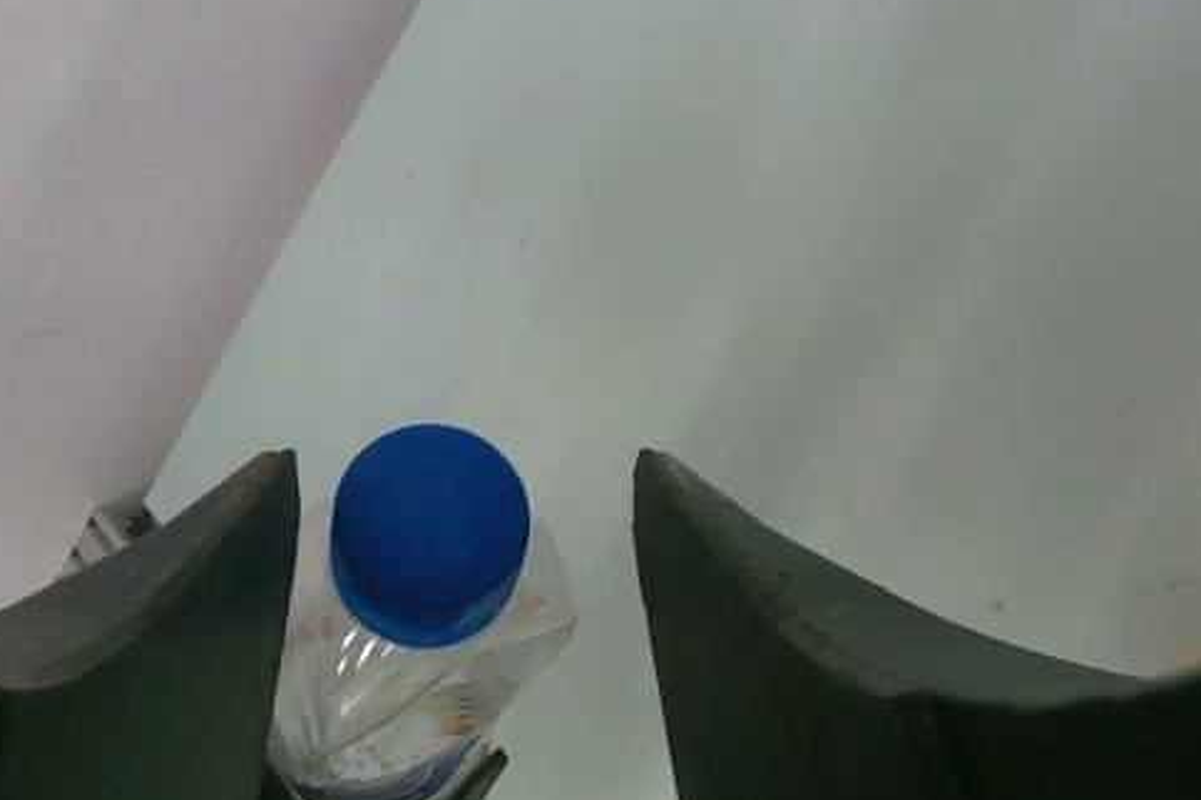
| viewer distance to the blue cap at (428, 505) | 146 mm. |
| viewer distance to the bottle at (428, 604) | 141 mm. |
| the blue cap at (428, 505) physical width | 28 mm. |
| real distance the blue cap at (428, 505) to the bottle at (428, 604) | 15 mm. |
